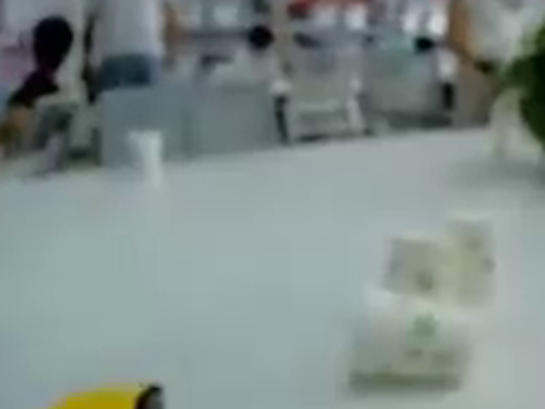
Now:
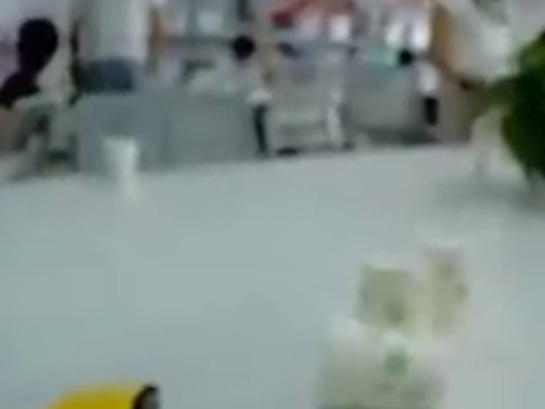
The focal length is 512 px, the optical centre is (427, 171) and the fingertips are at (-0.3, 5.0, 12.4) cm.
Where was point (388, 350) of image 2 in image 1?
[417, 317]
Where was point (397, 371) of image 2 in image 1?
[426, 338]
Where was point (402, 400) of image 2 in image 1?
[431, 365]
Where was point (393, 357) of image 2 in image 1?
[421, 324]
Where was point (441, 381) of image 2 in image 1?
[468, 347]
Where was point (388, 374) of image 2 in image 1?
[417, 340]
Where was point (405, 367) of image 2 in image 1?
[433, 333]
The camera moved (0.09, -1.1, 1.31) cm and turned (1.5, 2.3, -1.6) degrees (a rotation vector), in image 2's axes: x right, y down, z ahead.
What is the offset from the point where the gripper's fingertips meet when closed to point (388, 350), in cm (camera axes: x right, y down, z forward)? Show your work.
Match in image 1: (417, 317)
Lens distortion: too large to triangulate
Estimated depth ~ 32.8 cm
Right of the camera ~ -2.6 cm
Down from the camera ~ 12.0 cm
Offset = (right, down, depth) - fingertips = (-2.6, 12.0, 32.8) - (-0.3, 5.0, 12.4) = (-2.3, 7.0, 20.4) cm
Is that point where the fingertips would close? no
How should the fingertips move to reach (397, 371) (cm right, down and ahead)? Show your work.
Match in image 1: (426, 338)
Lens distortion: too large to triangulate
Estimated depth ~ 32.1 cm
Right of the camera ~ -2.0 cm
Down from the camera ~ 13.3 cm
Offset = (right, down, depth) - fingertips = (-2.0, 13.3, 32.1) - (-0.3, 5.0, 12.4) = (-1.7, 8.3, 19.7) cm
Is that point where the fingertips would close? no
